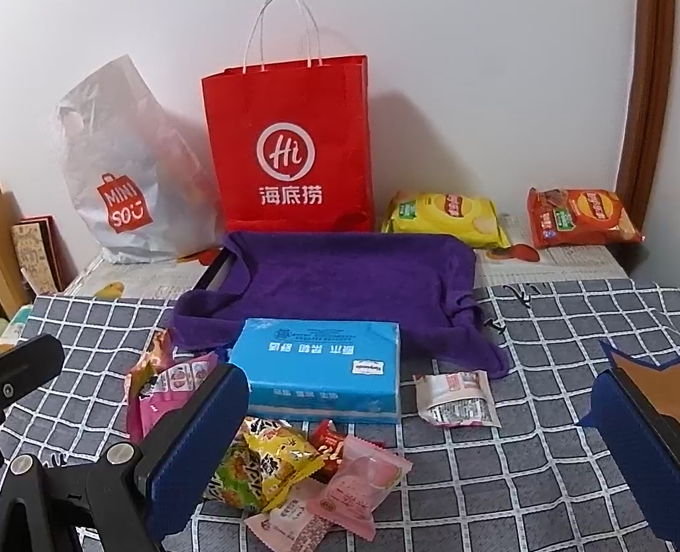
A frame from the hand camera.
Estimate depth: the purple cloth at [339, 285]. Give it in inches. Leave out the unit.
21.0
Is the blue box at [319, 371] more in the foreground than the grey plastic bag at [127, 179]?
yep
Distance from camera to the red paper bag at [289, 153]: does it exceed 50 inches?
nope
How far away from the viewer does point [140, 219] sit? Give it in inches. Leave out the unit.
22.8
